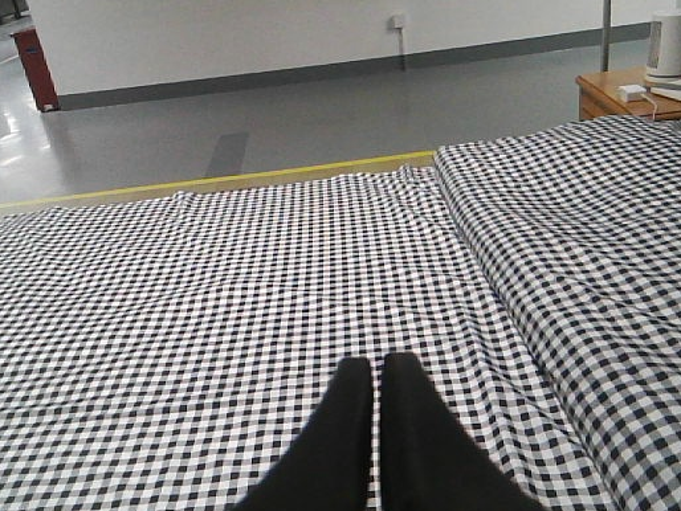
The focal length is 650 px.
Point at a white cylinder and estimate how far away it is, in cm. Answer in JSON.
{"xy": [673, 27], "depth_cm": 179.6}
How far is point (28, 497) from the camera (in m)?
0.708
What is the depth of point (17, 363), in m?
0.950
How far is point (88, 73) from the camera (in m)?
4.454
